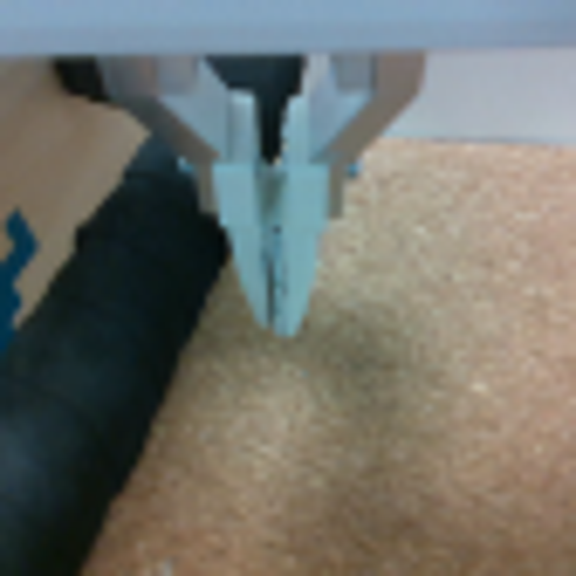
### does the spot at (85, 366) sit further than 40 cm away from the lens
No.

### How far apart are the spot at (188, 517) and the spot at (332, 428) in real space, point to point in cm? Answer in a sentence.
The spot at (188, 517) and the spot at (332, 428) are 6.7 cm apart.

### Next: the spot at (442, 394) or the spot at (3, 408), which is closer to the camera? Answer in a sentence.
Looking at the spot at (442, 394) and the spot at (3, 408), what sits nearer the lens is the spot at (3, 408).

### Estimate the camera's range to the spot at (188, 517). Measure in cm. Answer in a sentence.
By my estimate, the spot at (188, 517) is 27.8 cm from the camera.

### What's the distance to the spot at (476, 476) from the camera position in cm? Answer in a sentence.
In this image, the depth of the spot at (476, 476) is roughly 27.5 cm.

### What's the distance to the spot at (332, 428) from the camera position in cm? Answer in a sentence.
Seen from the camera, the spot at (332, 428) lies at a depth of 29.7 cm.

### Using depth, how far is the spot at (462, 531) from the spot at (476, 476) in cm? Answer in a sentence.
From the spot at (462, 531) to the spot at (476, 476) it is 2.3 cm.

